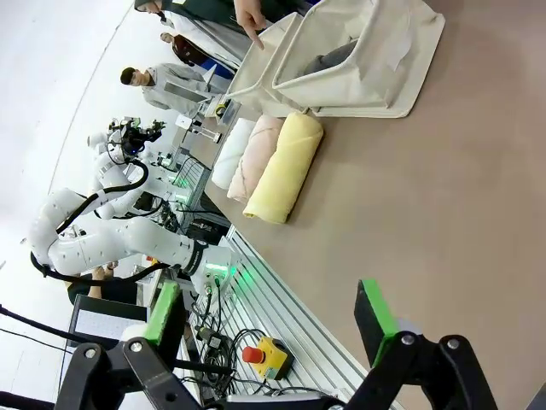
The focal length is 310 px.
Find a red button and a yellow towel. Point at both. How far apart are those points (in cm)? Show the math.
Red button: at (252, 354), depth ≈ 62.9 cm
Yellow towel: at (271, 201), depth ≈ 55.9 cm
Difference across the image ≈ 33.6 cm
Depth difference = 62.9 - 55.9 = 7.0 cm
Total distance = √(difference across the image² + depth difference²) = √(33.6² + 7.0²) = 34.3 cm
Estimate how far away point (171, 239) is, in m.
0.981
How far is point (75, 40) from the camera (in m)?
3.877
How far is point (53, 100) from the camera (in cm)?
392.5
